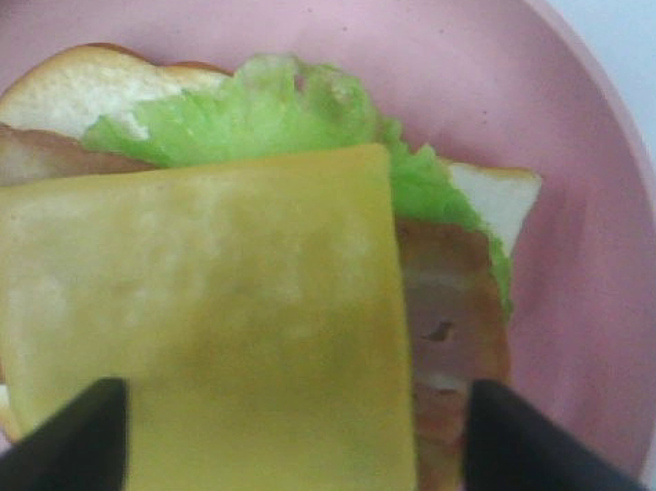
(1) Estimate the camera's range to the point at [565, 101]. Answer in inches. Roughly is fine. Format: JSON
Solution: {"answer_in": 7}
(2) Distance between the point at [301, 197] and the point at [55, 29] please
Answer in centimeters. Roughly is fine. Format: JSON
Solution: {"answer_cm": 9}
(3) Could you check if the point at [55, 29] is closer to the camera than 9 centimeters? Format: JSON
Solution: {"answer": false}
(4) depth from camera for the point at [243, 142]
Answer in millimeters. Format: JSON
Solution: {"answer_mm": 160}
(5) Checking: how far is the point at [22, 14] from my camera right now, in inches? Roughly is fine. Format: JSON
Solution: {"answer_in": 6}
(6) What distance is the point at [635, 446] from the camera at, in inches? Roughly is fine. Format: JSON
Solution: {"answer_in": 7}
